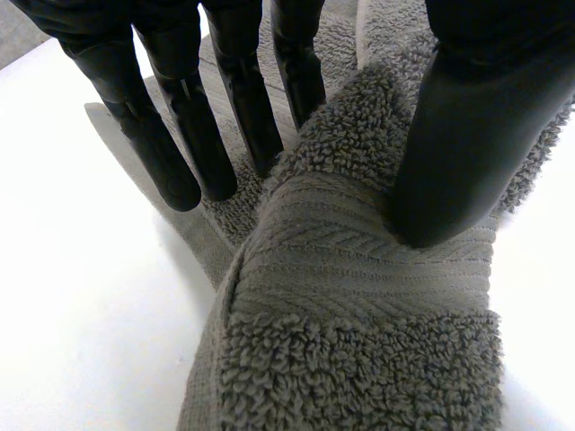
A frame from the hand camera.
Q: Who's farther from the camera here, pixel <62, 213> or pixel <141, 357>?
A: Pixel <62, 213>.
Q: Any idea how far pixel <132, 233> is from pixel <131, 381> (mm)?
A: About 108 mm.
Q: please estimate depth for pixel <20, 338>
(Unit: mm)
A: About 239 mm.
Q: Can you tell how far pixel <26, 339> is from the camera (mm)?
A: About 237 mm.
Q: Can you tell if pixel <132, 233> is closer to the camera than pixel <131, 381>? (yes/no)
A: No.
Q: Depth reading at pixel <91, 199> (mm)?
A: About 297 mm.
